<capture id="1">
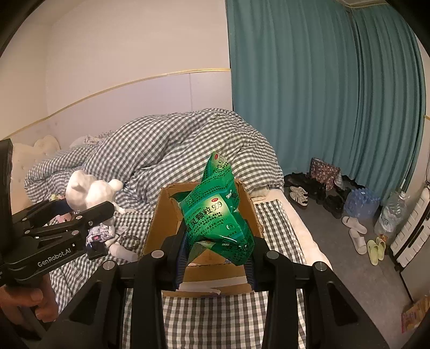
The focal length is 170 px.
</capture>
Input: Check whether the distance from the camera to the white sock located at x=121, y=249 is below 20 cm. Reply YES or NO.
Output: NO
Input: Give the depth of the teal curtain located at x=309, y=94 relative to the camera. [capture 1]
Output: 124.8 cm
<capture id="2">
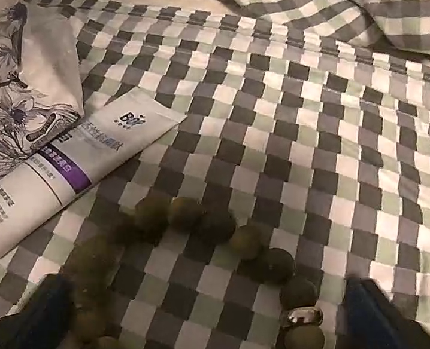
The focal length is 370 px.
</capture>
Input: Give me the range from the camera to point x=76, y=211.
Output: 12.6 cm
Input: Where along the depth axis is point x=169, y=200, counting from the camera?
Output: 12.9 cm
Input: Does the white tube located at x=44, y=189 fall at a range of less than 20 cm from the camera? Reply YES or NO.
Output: YES
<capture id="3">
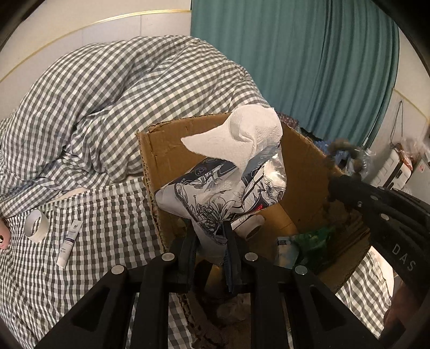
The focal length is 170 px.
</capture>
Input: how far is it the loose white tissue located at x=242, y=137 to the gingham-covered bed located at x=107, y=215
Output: 30.1 cm
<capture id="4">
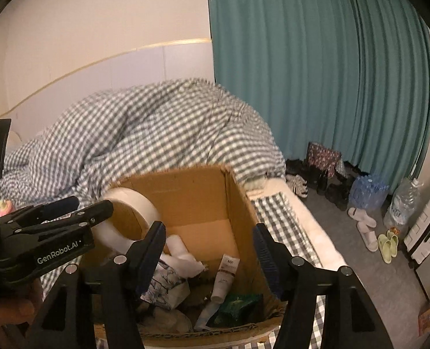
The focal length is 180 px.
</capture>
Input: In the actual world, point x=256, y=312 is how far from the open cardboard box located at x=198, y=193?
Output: 23.6 cm
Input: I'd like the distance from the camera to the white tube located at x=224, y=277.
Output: 24.3 cm
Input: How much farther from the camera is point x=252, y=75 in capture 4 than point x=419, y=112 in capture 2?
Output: 100.2 cm
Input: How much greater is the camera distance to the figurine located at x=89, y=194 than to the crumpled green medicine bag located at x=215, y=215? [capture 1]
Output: 5.3 cm
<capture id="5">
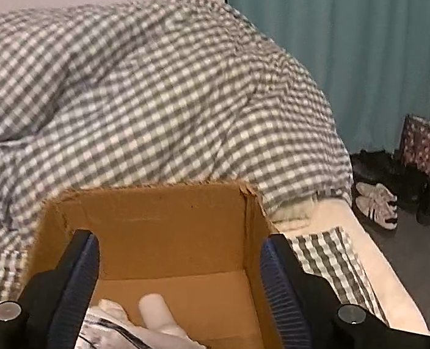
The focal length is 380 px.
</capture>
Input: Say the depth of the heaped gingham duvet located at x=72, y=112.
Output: 48.3 cm
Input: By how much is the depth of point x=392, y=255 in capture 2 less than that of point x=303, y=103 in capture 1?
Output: 119.4 cm
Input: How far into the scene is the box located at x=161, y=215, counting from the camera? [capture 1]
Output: 39.7 cm
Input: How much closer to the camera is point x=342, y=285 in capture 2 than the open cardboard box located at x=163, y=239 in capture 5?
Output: 32.2 cm
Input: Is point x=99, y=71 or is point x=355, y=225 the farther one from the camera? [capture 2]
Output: point x=99, y=71
